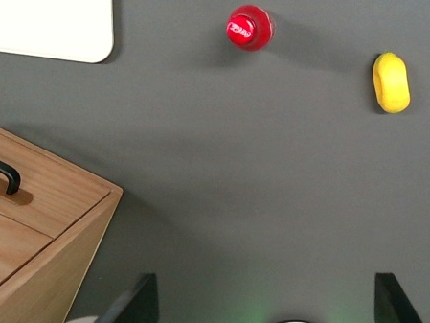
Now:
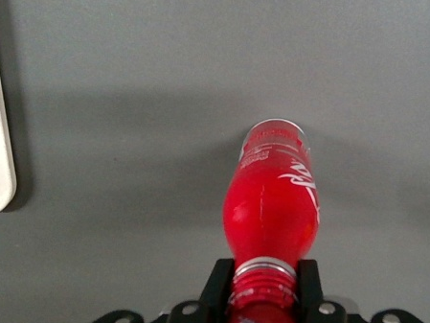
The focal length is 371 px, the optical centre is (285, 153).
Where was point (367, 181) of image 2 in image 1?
[311, 49]
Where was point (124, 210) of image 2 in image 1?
[171, 64]
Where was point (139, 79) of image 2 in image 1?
out of view
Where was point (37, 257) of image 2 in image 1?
[119, 94]
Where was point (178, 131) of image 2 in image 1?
[204, 15]
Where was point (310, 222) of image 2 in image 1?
[263, 21]
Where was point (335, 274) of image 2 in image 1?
[294, 112]
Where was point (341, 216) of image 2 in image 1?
[296, 71]
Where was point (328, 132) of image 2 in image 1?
[288, 17]
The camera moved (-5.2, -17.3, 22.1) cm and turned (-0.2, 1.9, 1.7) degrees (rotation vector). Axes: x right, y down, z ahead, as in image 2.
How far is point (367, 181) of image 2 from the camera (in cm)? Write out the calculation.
In image 1: (311, 49)
Lens distortion: small
With the camera's turn undone = (311, 49) rotated by (0.2, -1.9, -1.7) degrees = (296, 47)
Shift in y = 47 - 181 = -134 px
Pixels from centre = 47 - 153 = -106 px
Depth = (focal length * move down - pixels from centre * move ahead) / shift = (371 * (-17.3) - (-106) * 22.1) / (-134) = (-6418.3 - (-2342.6)) / (-134) = -4075.7 / (-134) = 30.4 cm
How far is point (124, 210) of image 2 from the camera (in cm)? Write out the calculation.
In image 1: (171, 64)
Lens distortion: small
With the camera's turn undone = (171, 64) rotated by (0.2, -1.9, -1.7) degrees = (155, 65)
Shift in y = 65 - 210 = -145 px
Pixels from centre = 65 - 153 = -88 px
Depth = (focal length * move down - pixels from centre * move ahead) / shift = (371 * (-17.3) - (-88) * 22.1) / (-145) = (-6418.3 - (-1944.8)) / (-145) = -4473.5 / (-145) = 30.9 cm
